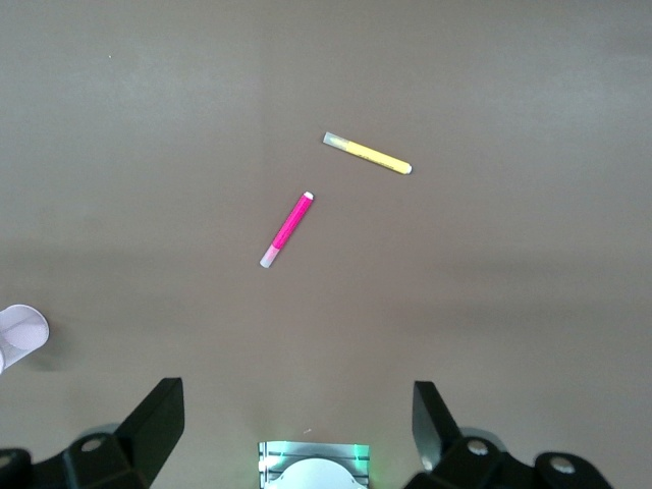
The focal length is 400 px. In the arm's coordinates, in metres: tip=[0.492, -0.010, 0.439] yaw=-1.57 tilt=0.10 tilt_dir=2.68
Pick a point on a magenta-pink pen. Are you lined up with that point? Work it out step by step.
Magenta-pink pen: pixel (307, 199)
Spot straight below the gripper: (332, 224)
Gap right in the picture ≈ -0.036 m
Gap up in the picture ≈ 0.040 m
Picture right, in the arm's axes = (cos(yaw), sin(yaw)) = (cos(-1.57), sin(-1.57)) = (0.001, -1.000)
Picture up, in the arm's axes = (-sin(yaw), cos(yaw)) = (1.000, 0.001)
Move = gap right × picture right + gap up × picture up = -0.036 × (0.001, -1.000) + 0.040 × (1.000, 0.001) = (0.040, 0.036) m
Goal = tip + move = (0.492, -0.010) + (0.040, 0.036) = (0.532, 0.026) m
Length of the move = √(0.040² + 0.036²) = 0.054 m
Lined up (within 0.02 m)? 0.054 ≥ 0.02, so no
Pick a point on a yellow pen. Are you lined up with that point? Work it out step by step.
Yellow pen: pixel (331, 140)
Spot straight below the gripper: (332, 224)
Gap right in the picture ≈ 0.001 m
Gap up in the picture ≈ 0.124 m
Picture right, in the arm's axes = (cos(yaw), sin(yaw)) = (cos(-1.57), sin(-1.57)) = (0.001, -1.000)
Picture up, in the arm's axes = (-sin(yaw), cos(yaw)) = (1.000, 0.001)
Move = gap right × picture right + gap up × picture up = 0.001 × (0.001, -1.000) + 0.124 × (1.000, 0.001) = (0.124, -0.001) m
Goal = tip + move = (0.492, -0.010) + (0.124, -0.001) = (0.616, -0.011) m
Length of the move = √(0.124² + (-0.001)²) = 0.124 m
Lined up (within 0.02 m)? 0.124 ≥ 0.02, so no
